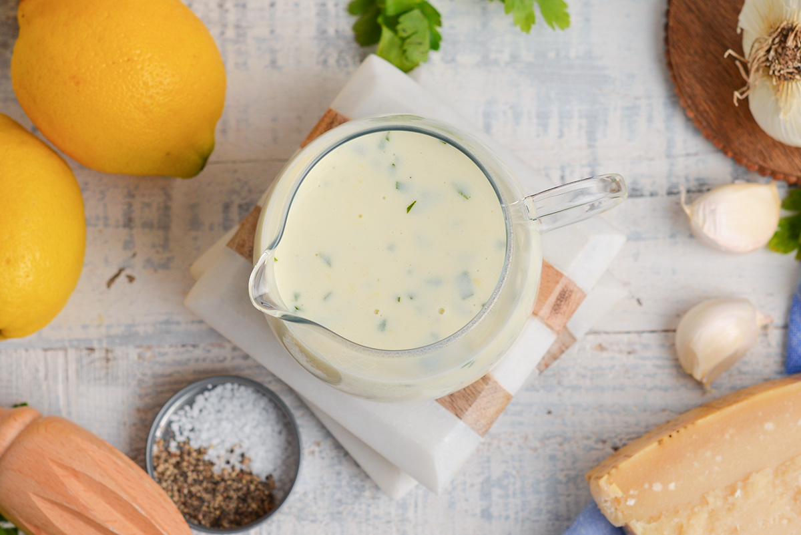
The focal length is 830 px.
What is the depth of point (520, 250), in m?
0.26
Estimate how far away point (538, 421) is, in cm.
37.7
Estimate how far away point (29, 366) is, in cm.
37.8
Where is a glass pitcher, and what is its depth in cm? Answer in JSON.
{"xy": [456, 346], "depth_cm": 25.2}
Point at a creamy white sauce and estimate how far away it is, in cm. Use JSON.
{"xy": [391, 241], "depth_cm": 25.9}
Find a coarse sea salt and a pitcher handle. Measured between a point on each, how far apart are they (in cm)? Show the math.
Coarse sea salt: at (235, 429), depth ≈ 36.2 cm
Pitcher handle: at (575, 201), depth ≈ 25.8 cm
Difference in the image plane ≈ 15.5 cm
Depth difference = 36.2 - 25.8 = 10.4 cm
Total distance = sqrt(difference in the image plane^2 + depth difference^2) = sqrt(15.5^2 + 10.4^2) = 18.7 cm
